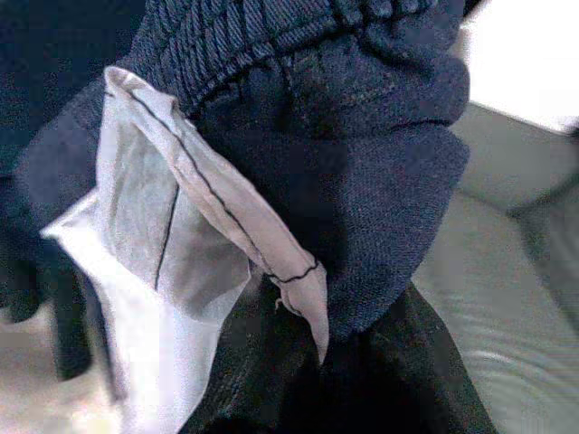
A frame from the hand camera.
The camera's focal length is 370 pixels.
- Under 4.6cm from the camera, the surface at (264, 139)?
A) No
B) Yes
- A)
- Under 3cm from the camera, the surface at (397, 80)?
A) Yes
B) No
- B)
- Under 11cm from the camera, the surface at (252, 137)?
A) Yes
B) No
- A)
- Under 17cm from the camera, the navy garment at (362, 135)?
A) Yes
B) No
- A)
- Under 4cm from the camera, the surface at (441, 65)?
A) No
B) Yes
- A)
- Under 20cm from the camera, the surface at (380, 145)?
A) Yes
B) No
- A)
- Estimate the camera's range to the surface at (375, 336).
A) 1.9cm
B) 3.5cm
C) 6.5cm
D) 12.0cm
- C)
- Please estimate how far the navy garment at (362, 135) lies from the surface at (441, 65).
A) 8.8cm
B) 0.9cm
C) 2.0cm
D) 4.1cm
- C)
